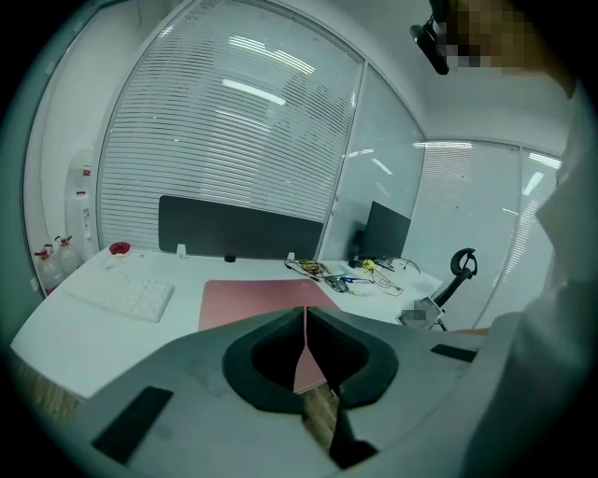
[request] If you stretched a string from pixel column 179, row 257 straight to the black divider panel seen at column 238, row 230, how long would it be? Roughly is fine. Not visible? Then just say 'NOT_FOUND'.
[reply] 29 centimeters
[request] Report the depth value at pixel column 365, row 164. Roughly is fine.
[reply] 86 centimeters
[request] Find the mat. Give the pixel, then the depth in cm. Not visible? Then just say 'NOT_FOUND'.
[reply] column 253, row 302, 41 centimeters
